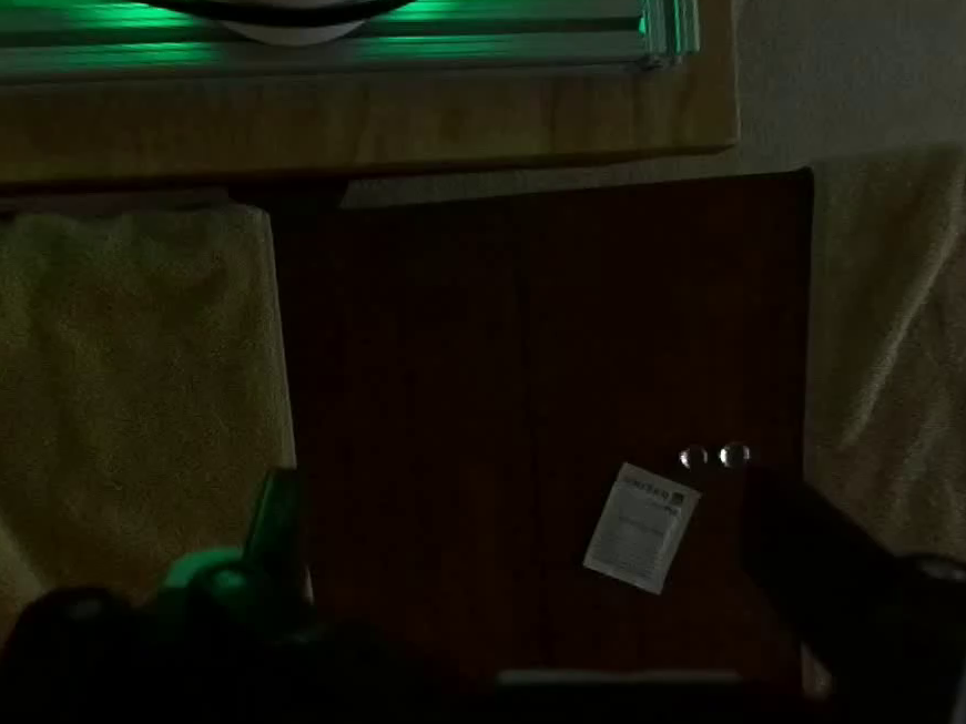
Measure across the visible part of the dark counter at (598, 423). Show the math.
Actual size ≈ 35.2 cm
Opposite edges: (293, 415), (801, 429)
Apparent size = √((801 - 293)² + (429 - 415)²) = 508 px
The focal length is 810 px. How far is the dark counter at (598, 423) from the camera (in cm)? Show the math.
Distance = focal length · actual size / apparent size = 810 · 35.2 / 508 = 56.1 cm
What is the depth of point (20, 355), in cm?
49.1
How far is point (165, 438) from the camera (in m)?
0.50
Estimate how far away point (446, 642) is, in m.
0.55
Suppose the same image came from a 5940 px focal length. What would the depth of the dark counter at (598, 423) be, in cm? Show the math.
Distance = focal length · actual size / apparent size = 5940 · 35.2 / 508 = 411.6 cm
